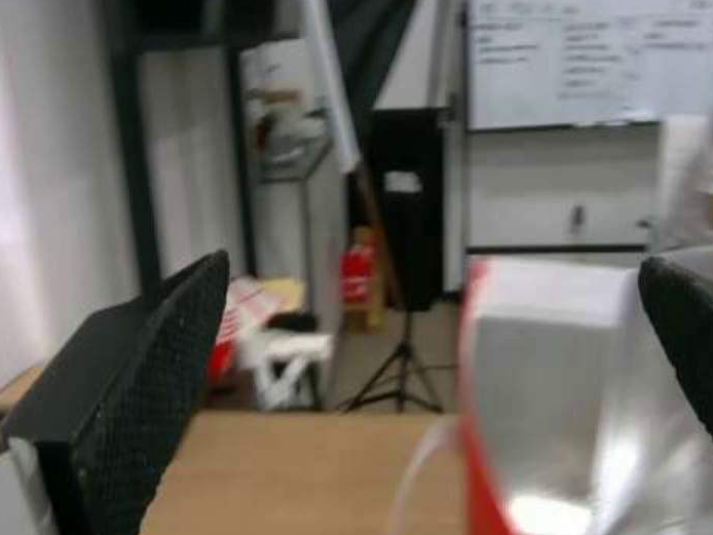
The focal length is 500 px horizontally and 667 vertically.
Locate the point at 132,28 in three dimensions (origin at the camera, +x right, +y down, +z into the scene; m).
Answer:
(-0.315, -0.254, 0.719)

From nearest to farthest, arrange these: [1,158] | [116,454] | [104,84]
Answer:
1. [116,454]
2. [1,158]
3. [104,84]

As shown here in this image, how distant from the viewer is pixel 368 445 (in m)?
0.698

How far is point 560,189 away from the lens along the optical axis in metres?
2.619

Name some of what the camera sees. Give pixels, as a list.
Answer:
- red-and-white takeout bag (553, 388)

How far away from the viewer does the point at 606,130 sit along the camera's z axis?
7.847ft

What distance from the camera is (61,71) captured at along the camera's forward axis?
2.529 ft

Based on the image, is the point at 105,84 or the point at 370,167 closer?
the point at 105,84

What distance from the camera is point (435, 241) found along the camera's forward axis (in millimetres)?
2779

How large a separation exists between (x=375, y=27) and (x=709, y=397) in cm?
117.6

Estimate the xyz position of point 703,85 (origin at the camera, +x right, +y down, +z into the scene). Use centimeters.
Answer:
(164.7, -64.7, 223.4)

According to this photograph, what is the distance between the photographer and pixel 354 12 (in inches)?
45.00

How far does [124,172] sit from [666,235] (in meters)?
1.638

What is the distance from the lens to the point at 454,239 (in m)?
2.778

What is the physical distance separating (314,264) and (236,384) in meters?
0.871

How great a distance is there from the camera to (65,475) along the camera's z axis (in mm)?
71

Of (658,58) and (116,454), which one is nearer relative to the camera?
(116,454)

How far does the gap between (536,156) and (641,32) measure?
64.9 cm
